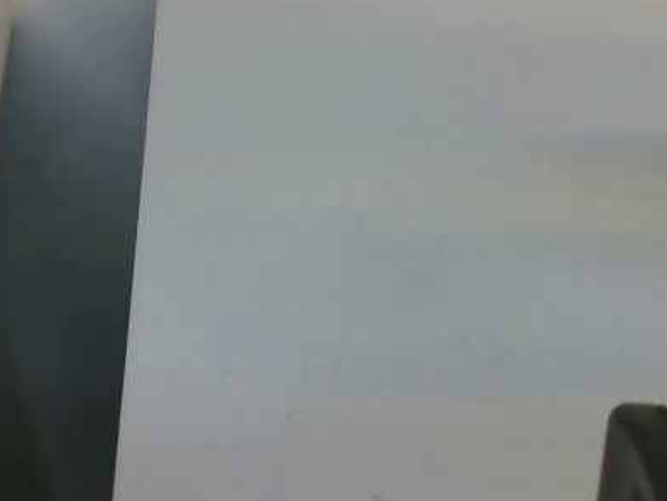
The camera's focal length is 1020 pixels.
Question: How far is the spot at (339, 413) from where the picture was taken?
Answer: 330 millimeters.

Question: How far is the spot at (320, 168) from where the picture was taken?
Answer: 430 millimeters.

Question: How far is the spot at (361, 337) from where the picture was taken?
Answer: 356 millimeters.

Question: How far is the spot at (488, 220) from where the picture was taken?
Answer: 402 millimeters.

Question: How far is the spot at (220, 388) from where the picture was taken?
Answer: 339 millimeters.

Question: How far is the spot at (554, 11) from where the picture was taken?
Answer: 523 millimeters.

